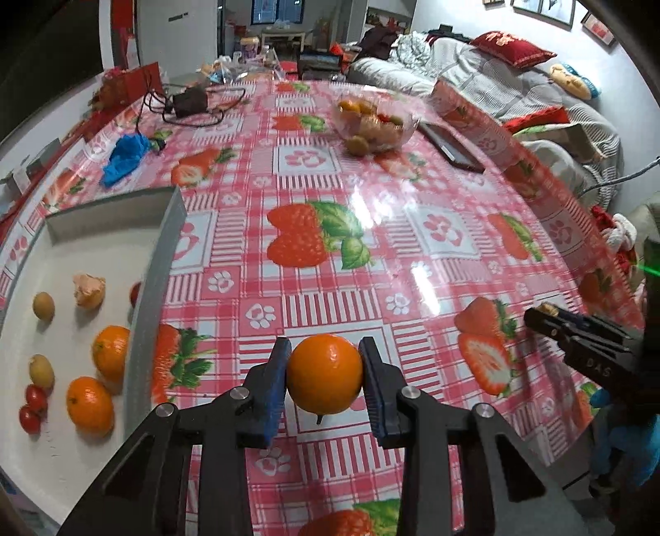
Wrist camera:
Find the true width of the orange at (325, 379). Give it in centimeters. My estimate is 3.4 centimeters.
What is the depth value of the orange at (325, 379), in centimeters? Maybe 9.0 centimeters.
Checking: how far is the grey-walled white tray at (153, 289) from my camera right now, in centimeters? Estimated at 14.1 centimeters.
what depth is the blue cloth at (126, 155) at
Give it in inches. Somewhere near 9.8 inches.
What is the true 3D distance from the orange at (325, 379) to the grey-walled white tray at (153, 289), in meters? About 0.128 meters.
